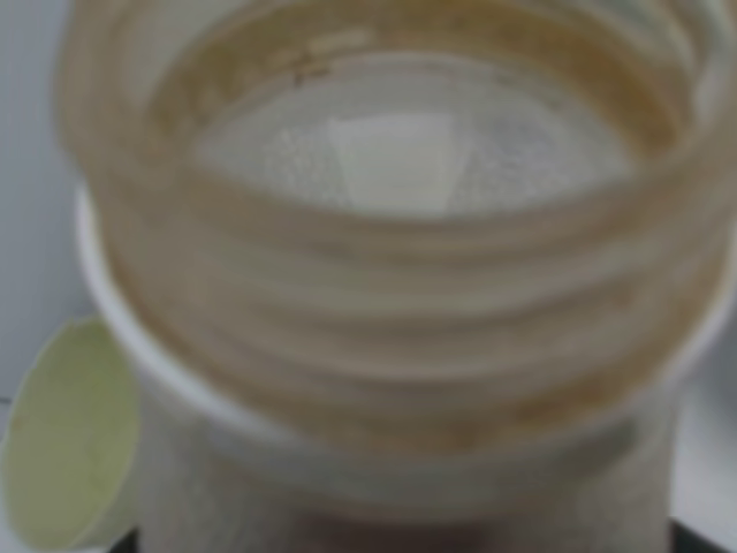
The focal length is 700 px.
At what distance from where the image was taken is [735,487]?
0.739ft

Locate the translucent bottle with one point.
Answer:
[393, 301]

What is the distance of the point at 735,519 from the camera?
22.2cm
